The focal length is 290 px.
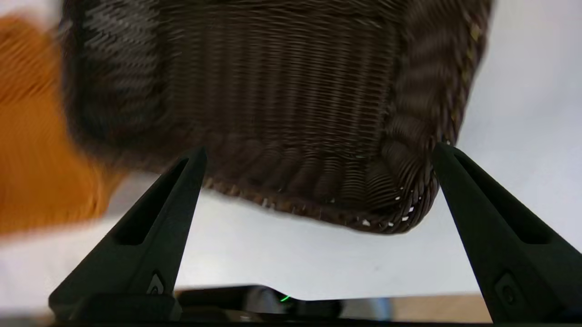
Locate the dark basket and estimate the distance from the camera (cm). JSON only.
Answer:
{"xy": [273, 90], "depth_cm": 29.5}

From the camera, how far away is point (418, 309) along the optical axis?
1.044ft

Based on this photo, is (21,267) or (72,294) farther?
(21,267)

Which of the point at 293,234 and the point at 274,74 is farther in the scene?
the point at 293,234

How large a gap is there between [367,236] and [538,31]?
0.817ft

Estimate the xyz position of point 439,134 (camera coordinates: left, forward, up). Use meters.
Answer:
(-0.104, 0.206, 0.022)

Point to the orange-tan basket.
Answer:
[37, 136]

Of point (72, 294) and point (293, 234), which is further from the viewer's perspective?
point (293, 234)

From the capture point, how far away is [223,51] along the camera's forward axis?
11.66 inches

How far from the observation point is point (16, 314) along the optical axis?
0.462 m

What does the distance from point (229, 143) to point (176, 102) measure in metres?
0.075

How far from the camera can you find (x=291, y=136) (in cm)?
29.9

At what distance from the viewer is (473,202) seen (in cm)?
9.5

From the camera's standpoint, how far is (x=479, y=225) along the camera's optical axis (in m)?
0.091

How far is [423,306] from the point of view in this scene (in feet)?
1.038

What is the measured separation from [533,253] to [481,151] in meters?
0.250

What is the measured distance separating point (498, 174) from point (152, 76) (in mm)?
361

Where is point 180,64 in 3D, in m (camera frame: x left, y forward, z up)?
(0.116, 0.305, 0.106)

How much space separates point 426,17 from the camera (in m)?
0.233
